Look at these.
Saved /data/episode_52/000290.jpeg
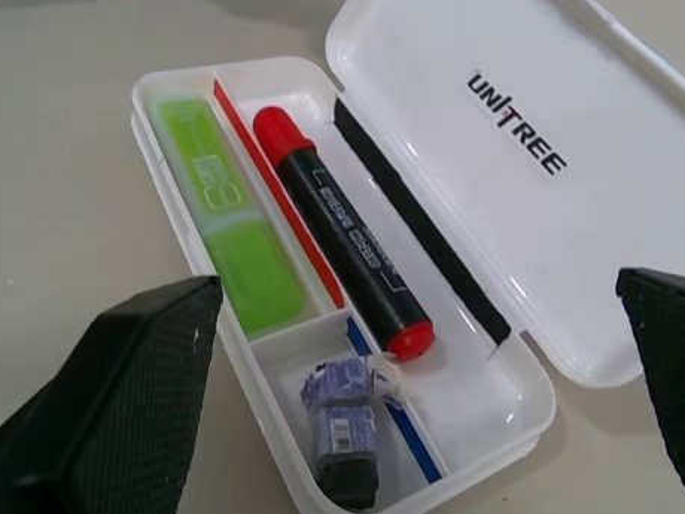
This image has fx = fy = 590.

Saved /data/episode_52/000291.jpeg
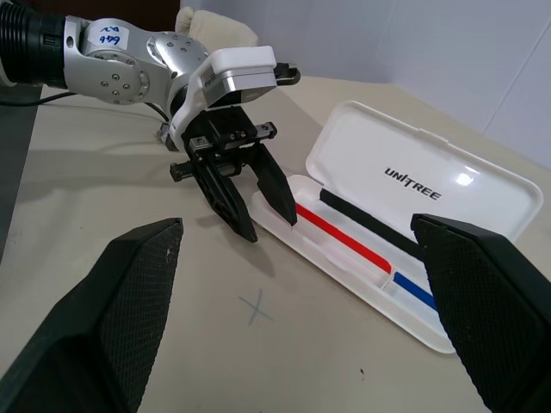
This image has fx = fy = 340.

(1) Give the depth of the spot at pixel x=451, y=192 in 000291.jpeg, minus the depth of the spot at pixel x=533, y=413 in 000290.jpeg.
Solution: 100 mm
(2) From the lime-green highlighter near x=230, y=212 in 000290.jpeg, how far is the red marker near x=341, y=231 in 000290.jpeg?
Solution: 42 mm
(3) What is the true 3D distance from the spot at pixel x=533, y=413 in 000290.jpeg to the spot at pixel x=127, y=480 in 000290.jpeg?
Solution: 162 mm
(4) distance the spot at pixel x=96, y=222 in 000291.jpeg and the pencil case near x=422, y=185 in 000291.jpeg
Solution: 284 mm
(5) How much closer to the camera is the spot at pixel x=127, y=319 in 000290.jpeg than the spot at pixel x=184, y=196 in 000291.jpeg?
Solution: 243 mm
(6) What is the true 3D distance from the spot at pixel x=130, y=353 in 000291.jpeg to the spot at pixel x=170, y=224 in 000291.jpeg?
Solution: 38 mm
